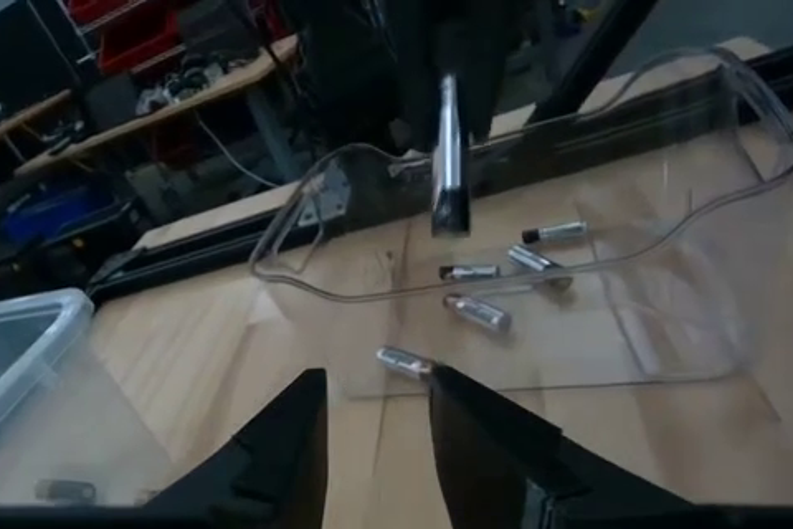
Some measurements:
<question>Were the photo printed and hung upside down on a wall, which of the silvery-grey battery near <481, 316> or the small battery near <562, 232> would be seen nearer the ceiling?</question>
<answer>the silvery-grey battery</answer>
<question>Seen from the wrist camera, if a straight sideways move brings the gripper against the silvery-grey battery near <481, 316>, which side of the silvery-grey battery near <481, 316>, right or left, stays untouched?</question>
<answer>right</answer>
